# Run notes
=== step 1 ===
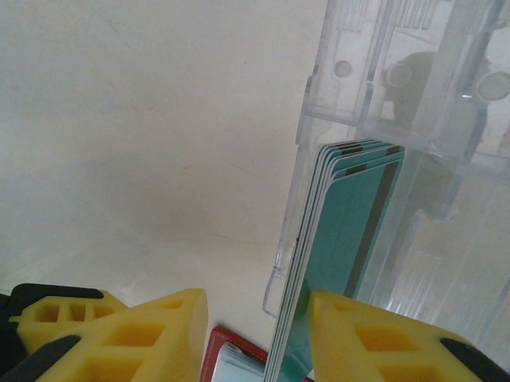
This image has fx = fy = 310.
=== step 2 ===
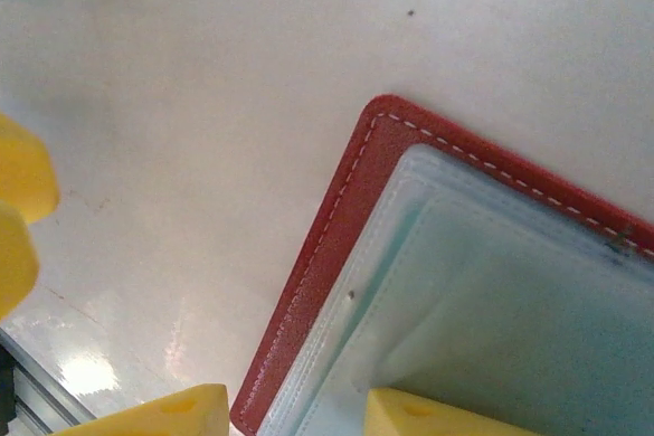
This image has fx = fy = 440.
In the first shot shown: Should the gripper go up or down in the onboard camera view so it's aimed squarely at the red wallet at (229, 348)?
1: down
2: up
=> 1
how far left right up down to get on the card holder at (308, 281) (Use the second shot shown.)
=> Right 0.2 centimeters, up 1.9 centimeters
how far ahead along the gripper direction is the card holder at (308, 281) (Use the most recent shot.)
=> 2.0 centimeters
